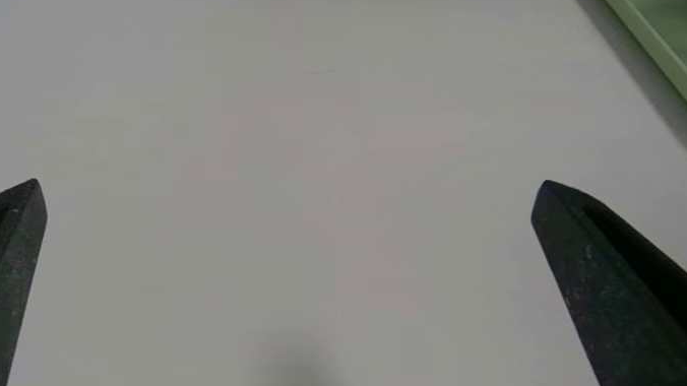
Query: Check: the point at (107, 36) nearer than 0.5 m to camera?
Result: Yes.
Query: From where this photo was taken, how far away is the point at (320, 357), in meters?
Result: Approximately 0.207 m.
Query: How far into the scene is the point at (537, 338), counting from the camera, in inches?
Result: Approximately 8.7 in.
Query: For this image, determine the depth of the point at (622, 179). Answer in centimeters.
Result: Approximately 27.7 cm.
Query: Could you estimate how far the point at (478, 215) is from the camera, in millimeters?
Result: Approximately 257 mm.
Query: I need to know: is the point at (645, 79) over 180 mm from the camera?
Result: Yes.
